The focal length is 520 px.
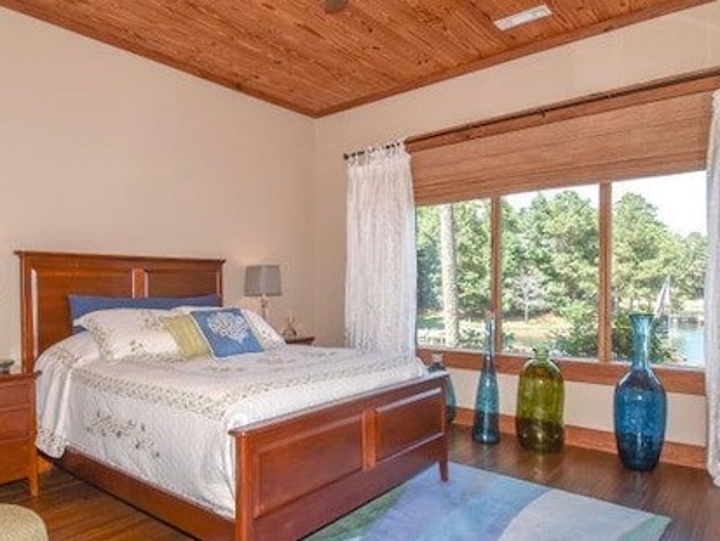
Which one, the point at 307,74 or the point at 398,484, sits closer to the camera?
the point at 398,484

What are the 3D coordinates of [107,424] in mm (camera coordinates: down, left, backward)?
(771, 1268, -2491)

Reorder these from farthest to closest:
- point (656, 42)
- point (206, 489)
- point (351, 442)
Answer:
point (656, 42)
point (351, 442)
point (206, 489)

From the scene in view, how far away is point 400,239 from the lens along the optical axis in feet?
15.1

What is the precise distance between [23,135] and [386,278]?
2954 mm

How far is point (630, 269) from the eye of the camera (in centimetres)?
383

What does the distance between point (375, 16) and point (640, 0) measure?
1.63 m

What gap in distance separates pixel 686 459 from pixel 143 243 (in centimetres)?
401

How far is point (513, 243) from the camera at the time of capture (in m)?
4.35

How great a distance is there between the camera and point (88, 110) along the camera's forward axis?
11.7ft

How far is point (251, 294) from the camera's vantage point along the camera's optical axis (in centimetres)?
452

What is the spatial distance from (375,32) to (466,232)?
181cm

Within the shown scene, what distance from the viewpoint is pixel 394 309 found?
182 inches

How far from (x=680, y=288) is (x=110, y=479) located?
3.68 meters

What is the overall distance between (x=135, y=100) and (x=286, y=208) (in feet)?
5.80

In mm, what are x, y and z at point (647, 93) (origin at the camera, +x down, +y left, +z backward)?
(-1151, -1852, -3596)

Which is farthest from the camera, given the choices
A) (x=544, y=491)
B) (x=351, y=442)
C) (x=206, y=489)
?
(x=544, y=491)

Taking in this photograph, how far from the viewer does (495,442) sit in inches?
155

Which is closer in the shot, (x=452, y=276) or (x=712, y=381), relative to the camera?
(x=712, y=381)

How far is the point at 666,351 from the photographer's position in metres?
3.69

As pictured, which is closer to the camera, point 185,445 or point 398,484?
point 185,445

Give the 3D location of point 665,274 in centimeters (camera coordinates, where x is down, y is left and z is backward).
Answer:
(3, -204, -372)

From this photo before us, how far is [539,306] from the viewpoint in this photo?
165 inches
